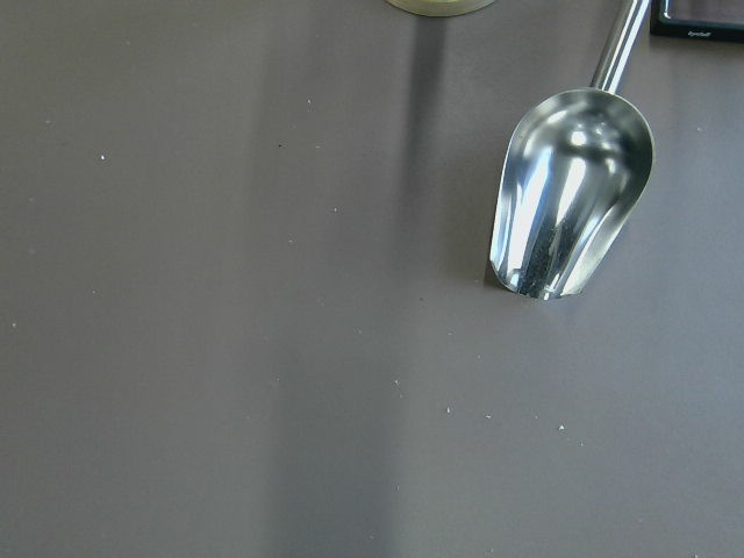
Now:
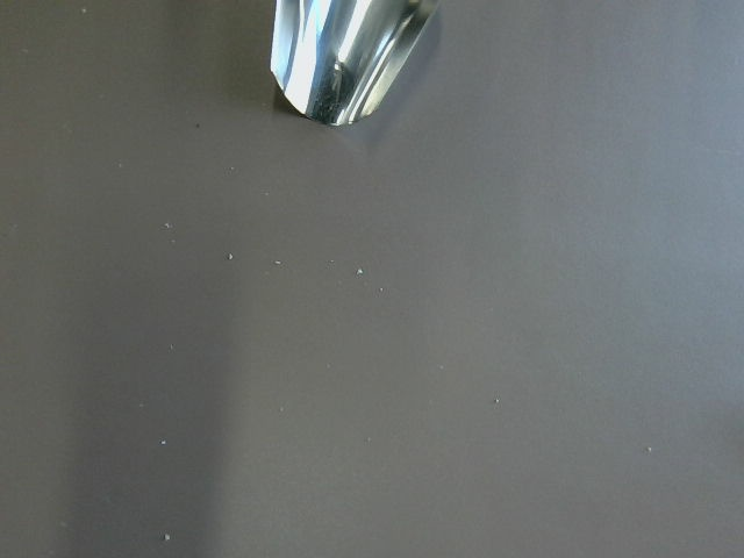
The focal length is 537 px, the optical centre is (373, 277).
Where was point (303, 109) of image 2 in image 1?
[513, 287]
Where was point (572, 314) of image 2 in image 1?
out of view
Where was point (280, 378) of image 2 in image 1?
[491, 522]
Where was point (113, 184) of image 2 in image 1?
[354, 347]
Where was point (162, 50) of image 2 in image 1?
[394, 238]
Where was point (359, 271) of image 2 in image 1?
[561, 427]
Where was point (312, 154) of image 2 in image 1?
[517, 322]
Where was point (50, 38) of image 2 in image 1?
[310, 231]
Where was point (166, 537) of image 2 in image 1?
out of view
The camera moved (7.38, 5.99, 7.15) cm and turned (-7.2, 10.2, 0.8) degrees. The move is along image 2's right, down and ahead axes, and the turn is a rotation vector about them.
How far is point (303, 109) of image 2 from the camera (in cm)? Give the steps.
Match in image 1: (513, 287)
Lens distortion: small
Without the rotation = (513, 287) rotated by (7.2, -10.2, -0.8) degrees = (414, 219)
Disparity in x = 414 - 303 = 111 px
Pixels from centre = 414 - 373 = 41 px
Depth = (focal length × move right - pixels from centre × move ahead) / disparity = (537 × 7.38 - 41 × 7.15) / 111 = (3963.06 - 293.15) / 111 = 3669.91 / 111 = 33.1 cm
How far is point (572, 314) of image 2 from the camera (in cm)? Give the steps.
Match in image 1: out of view, so can't triangulate
Estimated depth ≈ 35.8 cm
